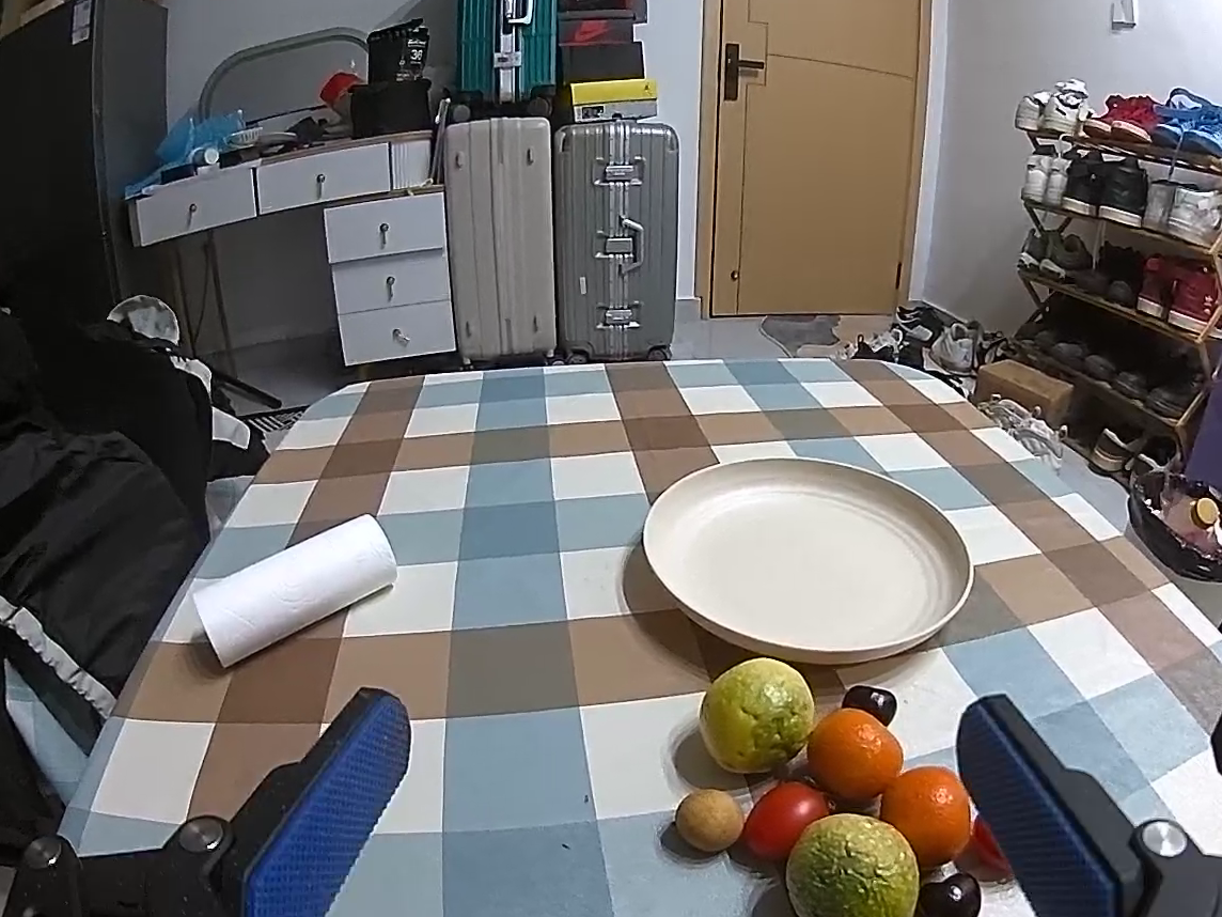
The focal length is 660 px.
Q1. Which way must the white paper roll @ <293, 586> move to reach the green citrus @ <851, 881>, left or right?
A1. right

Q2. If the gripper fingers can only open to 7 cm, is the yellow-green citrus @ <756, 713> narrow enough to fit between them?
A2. yep

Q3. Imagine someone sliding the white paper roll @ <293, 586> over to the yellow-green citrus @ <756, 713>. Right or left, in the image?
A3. right

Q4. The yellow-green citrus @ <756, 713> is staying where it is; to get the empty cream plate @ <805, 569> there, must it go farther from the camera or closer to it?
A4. closer

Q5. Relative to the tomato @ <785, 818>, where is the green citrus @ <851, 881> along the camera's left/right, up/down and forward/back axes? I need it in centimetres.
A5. right by 1.6 cm, down by 0.4 cm, back by 4.3 cm

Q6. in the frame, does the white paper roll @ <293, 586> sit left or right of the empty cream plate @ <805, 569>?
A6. left

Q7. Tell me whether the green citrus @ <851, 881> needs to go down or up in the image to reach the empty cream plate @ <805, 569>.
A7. up

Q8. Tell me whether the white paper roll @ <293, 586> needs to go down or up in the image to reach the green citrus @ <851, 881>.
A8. down

